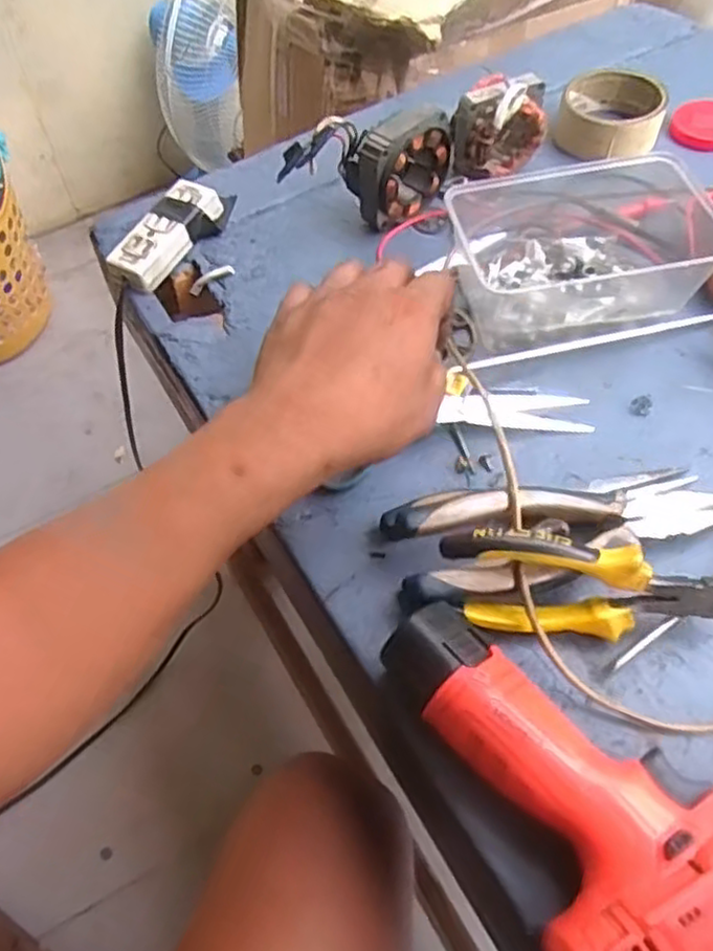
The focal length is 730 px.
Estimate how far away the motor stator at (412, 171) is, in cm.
59.3
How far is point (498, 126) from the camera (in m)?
0.583
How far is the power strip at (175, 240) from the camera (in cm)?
62.2
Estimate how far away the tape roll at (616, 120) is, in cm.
63.7
